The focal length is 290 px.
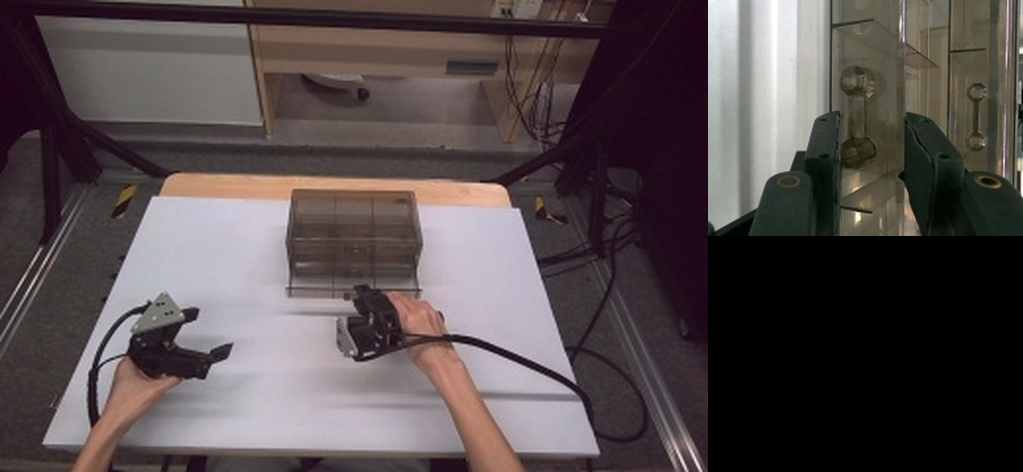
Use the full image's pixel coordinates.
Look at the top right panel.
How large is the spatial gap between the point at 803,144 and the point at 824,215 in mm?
88

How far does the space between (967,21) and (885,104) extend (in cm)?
8.6

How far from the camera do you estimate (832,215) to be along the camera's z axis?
0.252 feet

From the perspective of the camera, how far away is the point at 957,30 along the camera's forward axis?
0.158 metres

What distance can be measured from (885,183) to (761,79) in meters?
0.075

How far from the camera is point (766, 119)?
5.28 inches

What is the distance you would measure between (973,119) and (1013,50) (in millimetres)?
38

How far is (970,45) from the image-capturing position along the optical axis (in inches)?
6.12

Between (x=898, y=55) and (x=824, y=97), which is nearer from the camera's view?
(x=898, y=55)

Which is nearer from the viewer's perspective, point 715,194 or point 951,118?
point 715,194

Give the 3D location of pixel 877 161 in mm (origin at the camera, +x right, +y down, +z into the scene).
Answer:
(4, 15, 100)

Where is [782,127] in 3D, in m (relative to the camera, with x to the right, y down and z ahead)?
(-0.043, 0.005, 0.144)

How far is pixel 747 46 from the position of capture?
12.2 centimetres

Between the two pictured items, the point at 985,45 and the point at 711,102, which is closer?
the point at 711,102

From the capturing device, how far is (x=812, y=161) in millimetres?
75

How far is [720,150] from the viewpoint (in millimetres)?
111

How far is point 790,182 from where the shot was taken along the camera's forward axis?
68mm
